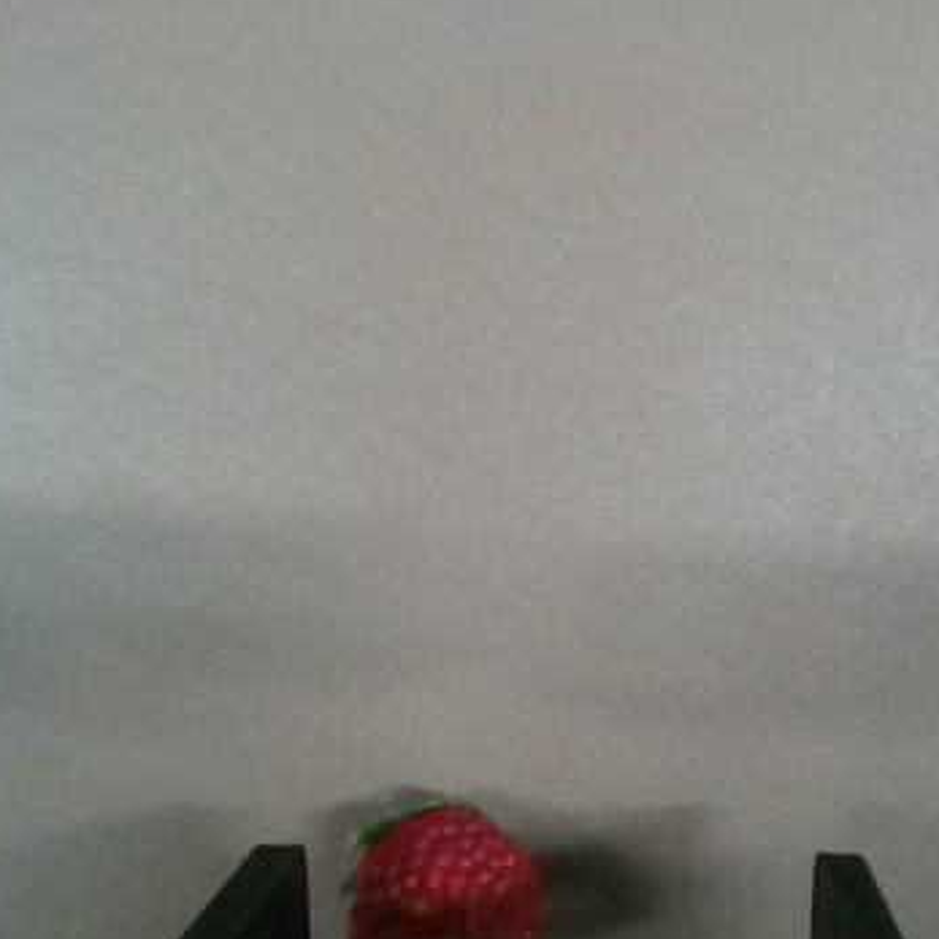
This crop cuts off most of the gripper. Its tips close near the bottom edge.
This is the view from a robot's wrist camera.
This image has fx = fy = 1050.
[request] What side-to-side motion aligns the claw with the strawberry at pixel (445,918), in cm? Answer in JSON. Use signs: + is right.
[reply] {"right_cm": -1.7}
